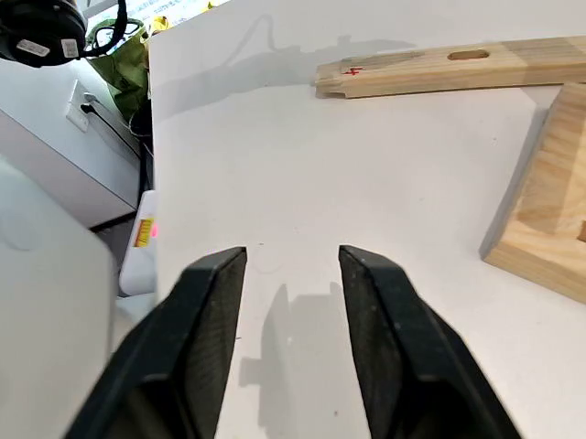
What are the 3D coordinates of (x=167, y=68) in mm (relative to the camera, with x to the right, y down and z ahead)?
(-177, -238, 395)

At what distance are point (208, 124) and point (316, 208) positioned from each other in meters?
0.174

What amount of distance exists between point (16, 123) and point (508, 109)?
1231 mm

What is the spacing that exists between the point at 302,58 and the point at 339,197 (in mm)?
201

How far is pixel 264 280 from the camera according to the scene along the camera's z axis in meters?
0.202

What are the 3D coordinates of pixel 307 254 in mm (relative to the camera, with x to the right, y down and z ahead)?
(11, 14, 203)

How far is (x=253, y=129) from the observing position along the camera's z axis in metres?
0.285

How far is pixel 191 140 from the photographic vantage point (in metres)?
0.301

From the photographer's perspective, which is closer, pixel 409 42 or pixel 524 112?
pixel 524 112

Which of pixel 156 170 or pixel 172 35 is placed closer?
pixel 156 170

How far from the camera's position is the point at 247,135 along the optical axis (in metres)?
0.282

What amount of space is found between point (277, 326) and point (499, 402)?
142mm

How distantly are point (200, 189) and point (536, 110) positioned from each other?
0.284 meters

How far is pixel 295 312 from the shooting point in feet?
0.608

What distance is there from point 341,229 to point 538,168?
0.124 m

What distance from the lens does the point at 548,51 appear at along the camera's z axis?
0.691 ft

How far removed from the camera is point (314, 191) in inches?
8.99

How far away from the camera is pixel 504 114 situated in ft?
0.711

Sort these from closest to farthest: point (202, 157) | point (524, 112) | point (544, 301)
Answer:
point (544, 301), point (524, 112), point (202, 157)

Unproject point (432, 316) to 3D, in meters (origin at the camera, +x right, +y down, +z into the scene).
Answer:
(0.030, 0.017, 0.060)

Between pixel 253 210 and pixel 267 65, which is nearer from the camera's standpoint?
pixel 253 210

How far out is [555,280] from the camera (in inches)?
5.87

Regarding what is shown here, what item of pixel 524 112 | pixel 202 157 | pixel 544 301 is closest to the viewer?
pixel 544 301
